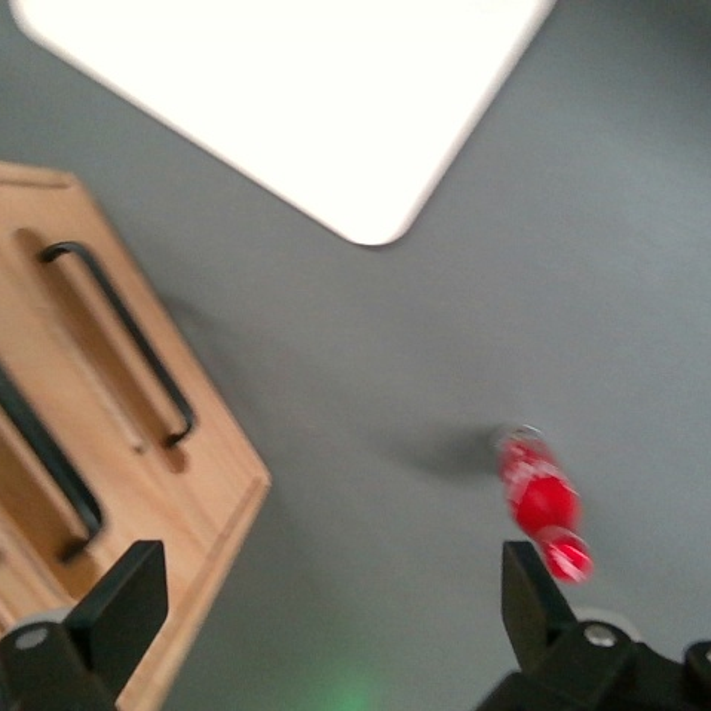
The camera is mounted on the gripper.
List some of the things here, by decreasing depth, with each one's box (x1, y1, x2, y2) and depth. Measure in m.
white rectangular board: [10, 0, 554, 245], 0.486 m
red bottle: [497, 426, 592, 583], 0.429 m

